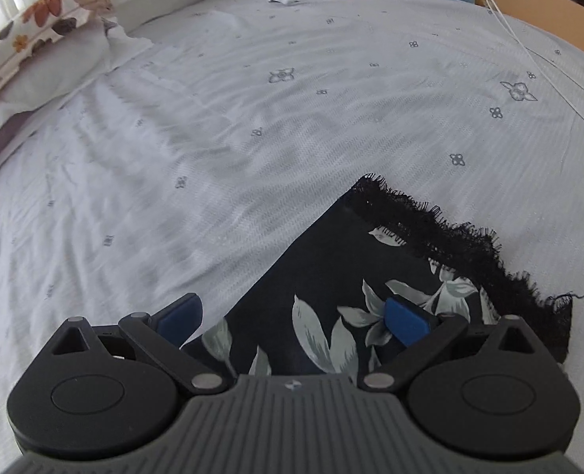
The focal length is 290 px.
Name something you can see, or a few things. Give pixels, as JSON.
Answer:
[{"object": "white cable", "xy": [520, 44]}]

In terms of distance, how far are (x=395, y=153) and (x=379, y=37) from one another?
9.50 inches

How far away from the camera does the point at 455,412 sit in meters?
0.04

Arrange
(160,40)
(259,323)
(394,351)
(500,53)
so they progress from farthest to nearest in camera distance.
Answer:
(160,40) > (500,53) > (259,323) > (394,351)

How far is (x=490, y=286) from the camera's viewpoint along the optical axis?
5.08 inches

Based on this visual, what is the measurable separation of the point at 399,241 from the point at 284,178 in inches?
3.72

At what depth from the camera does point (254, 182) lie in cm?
21.4

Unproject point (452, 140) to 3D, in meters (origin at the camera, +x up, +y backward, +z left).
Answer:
(0.076, -0.200, -0.127)

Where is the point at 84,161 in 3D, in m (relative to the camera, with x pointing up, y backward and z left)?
(0.097, -0.310, 0.275)

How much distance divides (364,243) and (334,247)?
0.059ft

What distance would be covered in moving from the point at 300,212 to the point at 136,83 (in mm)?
455

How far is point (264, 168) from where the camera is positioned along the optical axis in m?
0.22

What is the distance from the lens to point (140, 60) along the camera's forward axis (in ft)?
1.73

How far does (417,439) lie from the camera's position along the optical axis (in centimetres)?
3.9

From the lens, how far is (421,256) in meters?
0.15

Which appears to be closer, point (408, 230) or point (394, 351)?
point (394, 351)

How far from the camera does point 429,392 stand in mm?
50

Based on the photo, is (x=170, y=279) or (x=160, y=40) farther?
(x=160, y=40)
